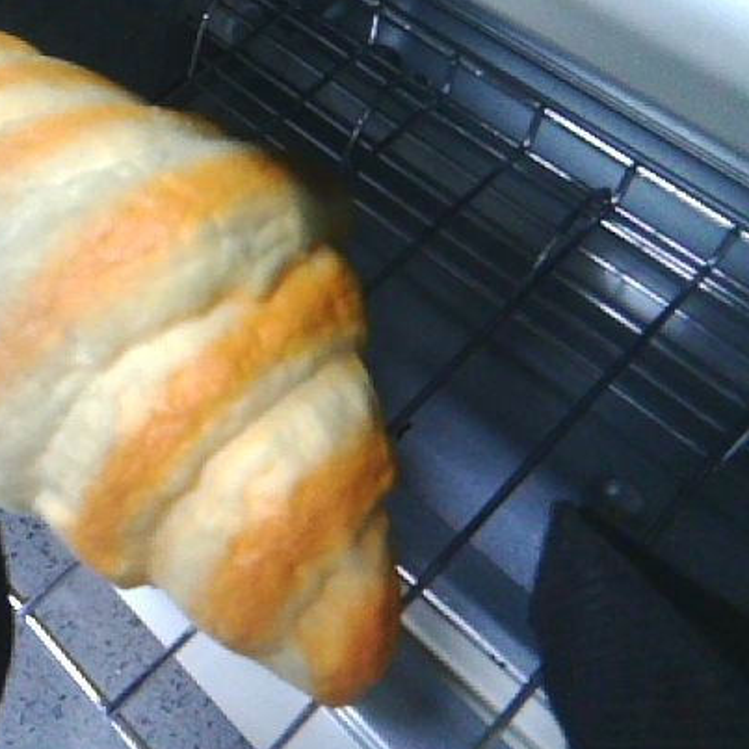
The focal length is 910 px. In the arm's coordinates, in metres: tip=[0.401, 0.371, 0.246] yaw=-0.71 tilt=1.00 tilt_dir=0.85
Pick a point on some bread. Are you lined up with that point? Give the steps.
Bread: pixel (134, 333)
Spot straight below the gripper: (284, 649)
Gap right in the picture ~ -0.022 m
Gap up in the picture ~ 0.041 m
Picture right, in the arm's axes = (cos(yaw), sin(yaw)) = (cos(-0.71), sin(-0.71)) = (0.758, -0.652)
Picture up, in the arm's axes = (-sin(yaw), cos(yaw)) = (0.652, 0.758)
Move = gap right * picture right + gap up * picture up = -0.022 * (0.758, -0.652) + 0.041 * (0.652, 0.758) = (0.010, 0.045) m
Target = tip + move = (0.401, 0.371) + (0.010, 0.045) = (0.411, 0.416) m
Length of the move = sqrt(0.010**2 + 0.045**2) = 0.046 m
Lined up (within 0.02 m)? 0.046 >= 0.02, so no
